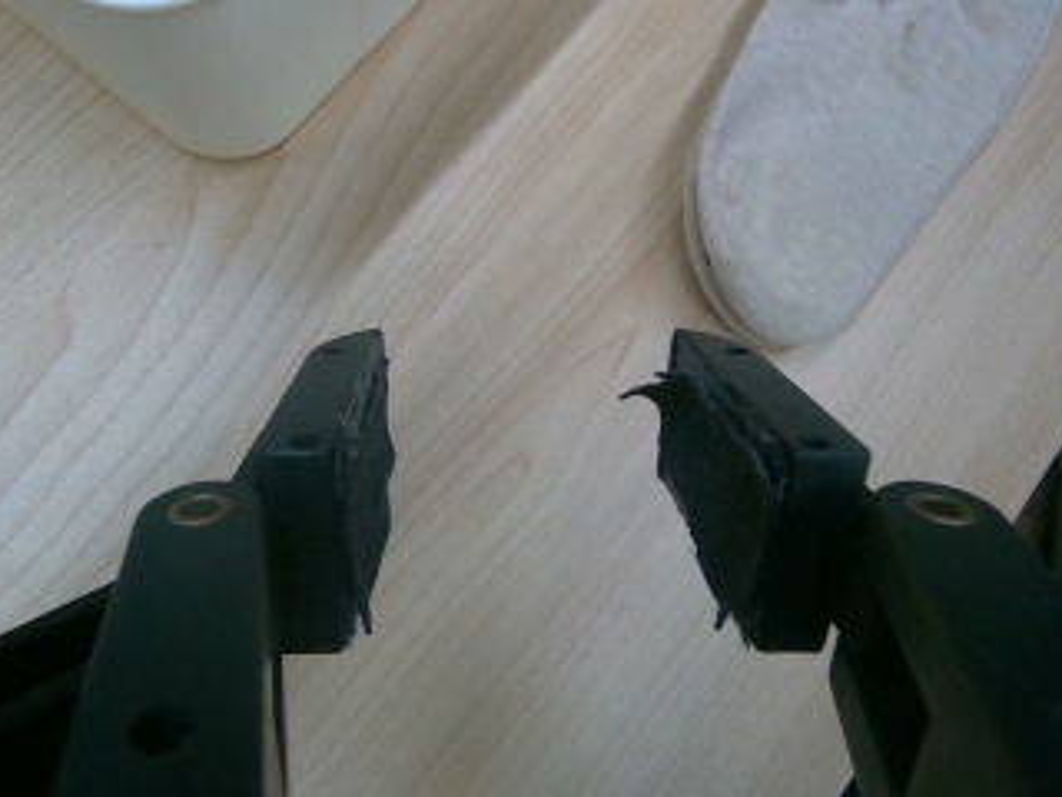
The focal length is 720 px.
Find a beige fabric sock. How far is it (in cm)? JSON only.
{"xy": [871, 91], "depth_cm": 23.4}
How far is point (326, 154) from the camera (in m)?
0.217
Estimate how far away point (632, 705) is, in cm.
19.8
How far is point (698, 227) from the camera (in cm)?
22.1
